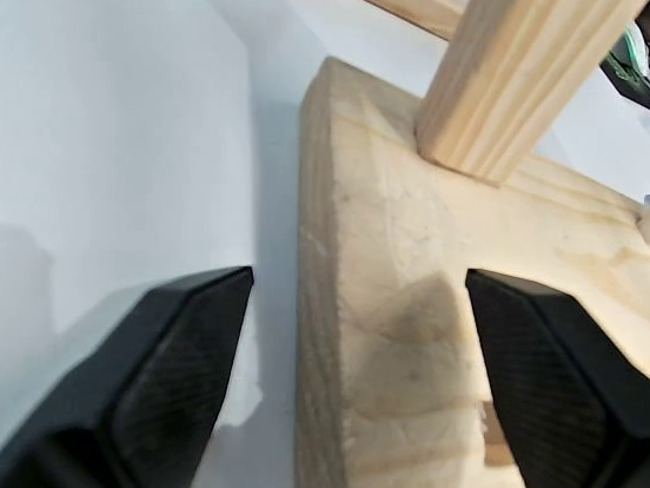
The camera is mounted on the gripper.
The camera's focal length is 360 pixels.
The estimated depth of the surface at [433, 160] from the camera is 0.133 m.
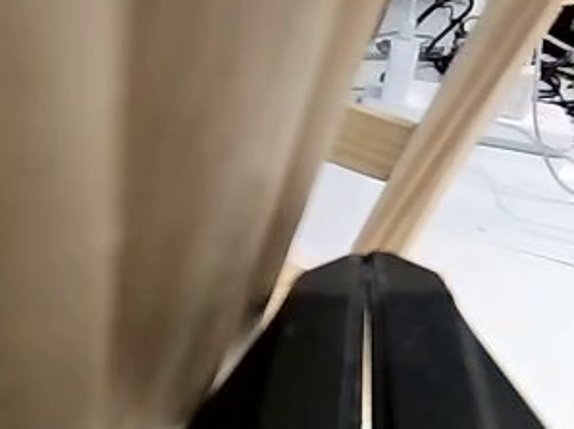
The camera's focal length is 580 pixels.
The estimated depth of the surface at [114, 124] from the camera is 0.059 m.
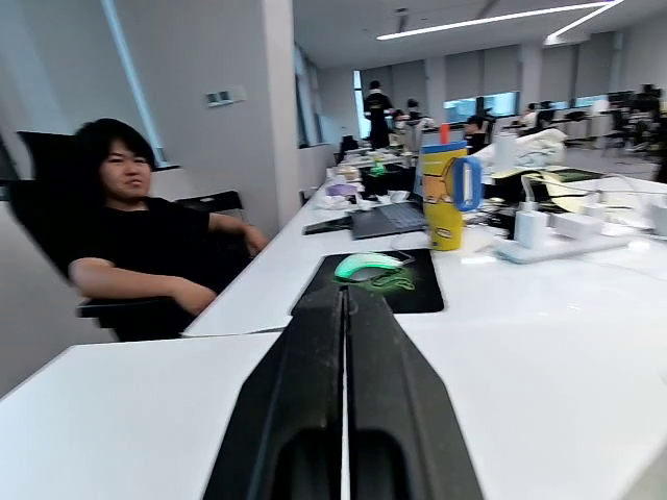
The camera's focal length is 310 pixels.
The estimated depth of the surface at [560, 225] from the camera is 0.565 m.
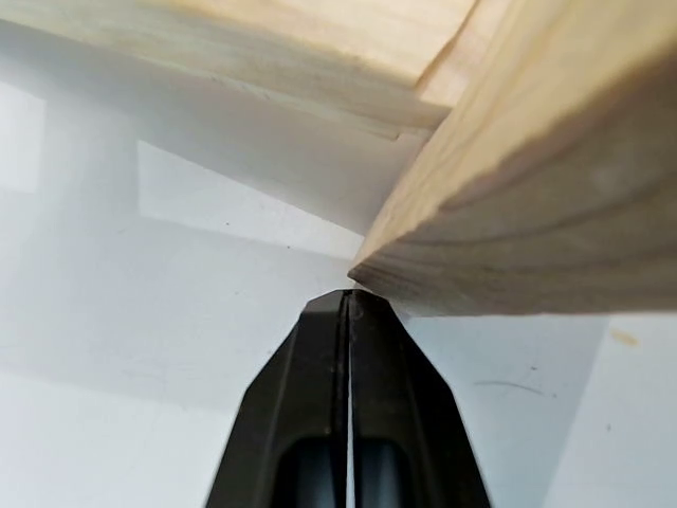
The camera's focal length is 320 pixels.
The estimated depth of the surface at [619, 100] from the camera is 0.030 m.
